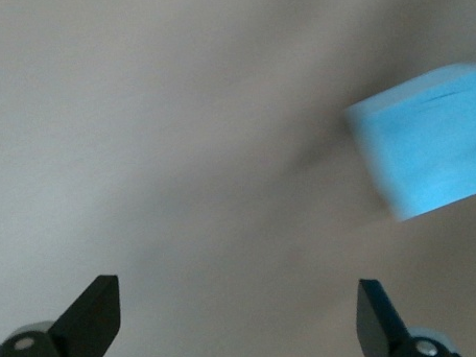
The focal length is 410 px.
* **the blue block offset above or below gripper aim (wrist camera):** 63mm up.
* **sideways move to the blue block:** 99mm to the right.
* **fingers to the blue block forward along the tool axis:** 44mm.
